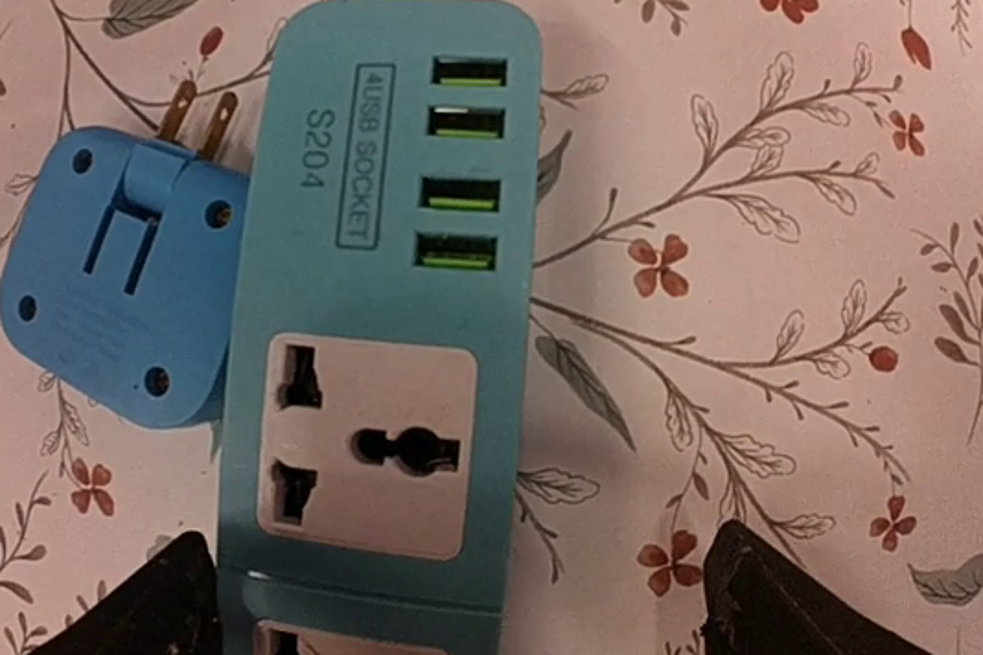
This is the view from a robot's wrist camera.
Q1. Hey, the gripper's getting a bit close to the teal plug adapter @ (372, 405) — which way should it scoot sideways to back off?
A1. right

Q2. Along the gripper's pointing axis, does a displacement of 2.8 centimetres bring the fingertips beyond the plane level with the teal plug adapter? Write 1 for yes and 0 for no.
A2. 1

